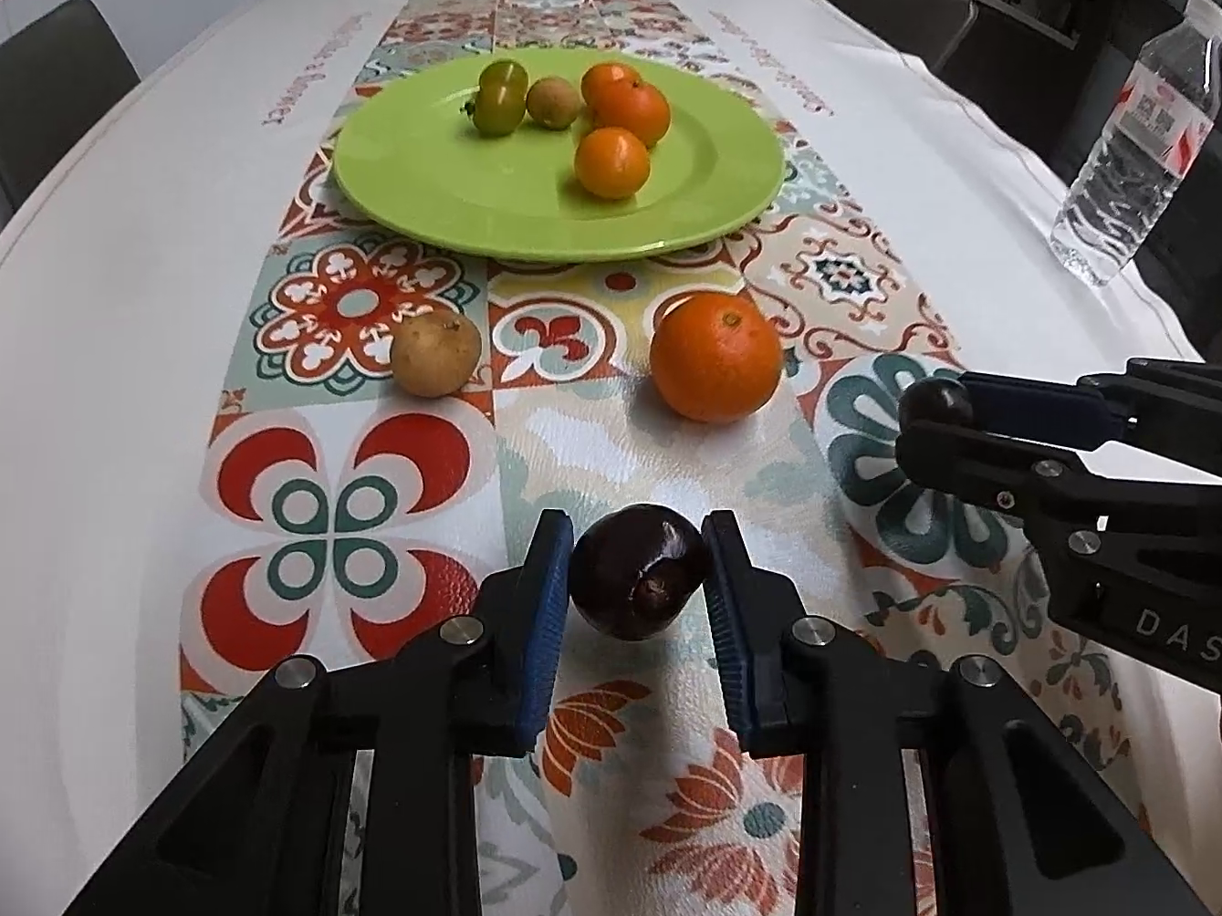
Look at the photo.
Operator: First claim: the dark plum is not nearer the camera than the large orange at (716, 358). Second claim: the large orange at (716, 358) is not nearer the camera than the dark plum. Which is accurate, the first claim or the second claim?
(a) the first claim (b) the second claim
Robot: b
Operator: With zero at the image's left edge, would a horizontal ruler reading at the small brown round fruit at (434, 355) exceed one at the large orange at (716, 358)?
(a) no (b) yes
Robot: a
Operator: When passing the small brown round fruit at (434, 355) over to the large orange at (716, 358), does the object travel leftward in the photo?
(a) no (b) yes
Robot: a
